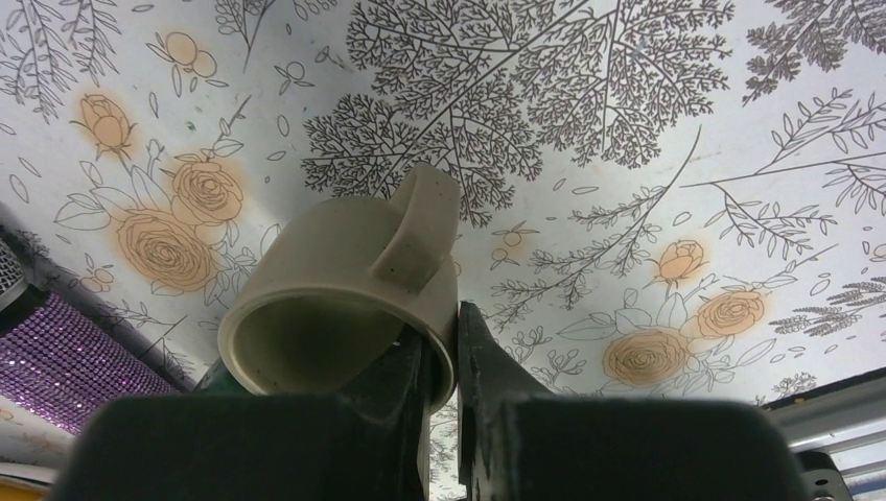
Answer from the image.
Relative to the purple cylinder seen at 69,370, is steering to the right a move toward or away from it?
away from

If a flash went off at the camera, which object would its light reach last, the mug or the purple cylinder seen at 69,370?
the purple cylinder

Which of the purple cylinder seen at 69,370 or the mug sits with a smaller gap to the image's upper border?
the mug

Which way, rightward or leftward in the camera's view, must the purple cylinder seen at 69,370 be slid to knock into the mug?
rightward

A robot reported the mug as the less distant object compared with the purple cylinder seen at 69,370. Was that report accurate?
yes

